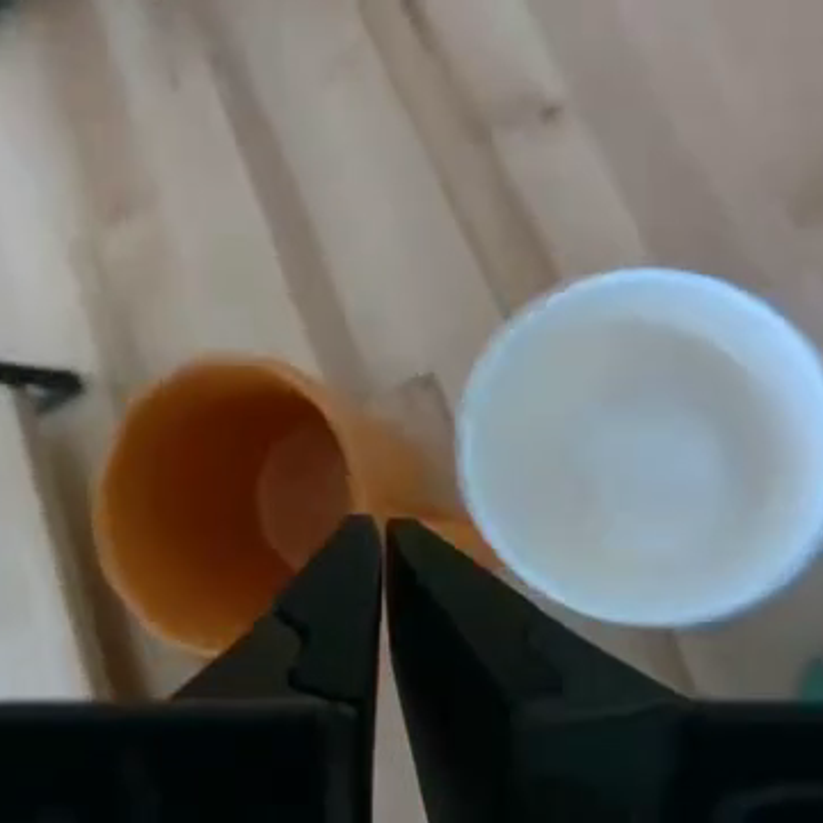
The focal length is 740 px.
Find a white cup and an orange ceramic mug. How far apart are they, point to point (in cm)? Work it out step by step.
White cup: at (666, 467), depth: about 24.0 cm
Orange ceramic mug: at (250, 458), depth: about 28.6 cm
Difference across the image: about 13.9 cm
Depth difference = 28.6 - 24.0 = 4.6 cm
Straight-line distance = sqrt(difference across the image^2 + depth difference^2) = sqrt(13.9^2 + 4.6^2) = 14.6 cm
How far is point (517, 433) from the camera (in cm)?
19.9
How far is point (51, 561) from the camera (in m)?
0.296
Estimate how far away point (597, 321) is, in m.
0.192
